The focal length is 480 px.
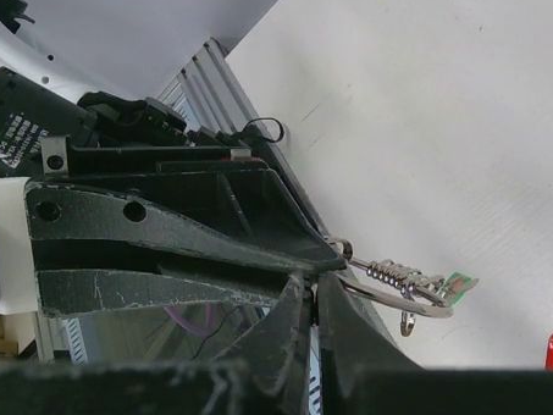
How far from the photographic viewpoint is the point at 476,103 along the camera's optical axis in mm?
486

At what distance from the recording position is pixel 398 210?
1.670 feet

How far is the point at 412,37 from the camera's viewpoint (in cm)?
55.7

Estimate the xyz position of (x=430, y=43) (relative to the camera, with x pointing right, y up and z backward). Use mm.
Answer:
(178, 190, -540)

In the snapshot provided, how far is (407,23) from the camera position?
0.57 meters

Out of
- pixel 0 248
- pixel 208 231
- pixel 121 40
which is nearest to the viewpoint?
pixel 208 231

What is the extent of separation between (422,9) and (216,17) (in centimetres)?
35.3

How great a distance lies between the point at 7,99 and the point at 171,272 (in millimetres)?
147

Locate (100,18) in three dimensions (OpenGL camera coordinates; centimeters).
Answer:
(-25.1, 27.1, -71.4)

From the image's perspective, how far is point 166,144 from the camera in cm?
33.9

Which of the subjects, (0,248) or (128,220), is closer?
(128,220)

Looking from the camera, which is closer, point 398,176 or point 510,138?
point 510,138

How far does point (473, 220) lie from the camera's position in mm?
457

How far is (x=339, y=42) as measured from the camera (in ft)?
2.05

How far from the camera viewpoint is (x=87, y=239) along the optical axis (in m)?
0.20

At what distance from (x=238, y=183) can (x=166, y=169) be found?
32 millimetres

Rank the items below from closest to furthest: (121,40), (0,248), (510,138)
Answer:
(0,248) → (510,138) → (121,40)

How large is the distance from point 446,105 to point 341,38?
19.0 centimetres

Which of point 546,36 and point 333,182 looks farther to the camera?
point 333,182

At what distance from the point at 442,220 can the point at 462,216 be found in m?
0.02

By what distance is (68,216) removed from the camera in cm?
19.1

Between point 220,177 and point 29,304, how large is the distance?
0.10 metres

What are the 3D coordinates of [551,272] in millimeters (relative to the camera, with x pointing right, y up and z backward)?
(245, -58, -400)
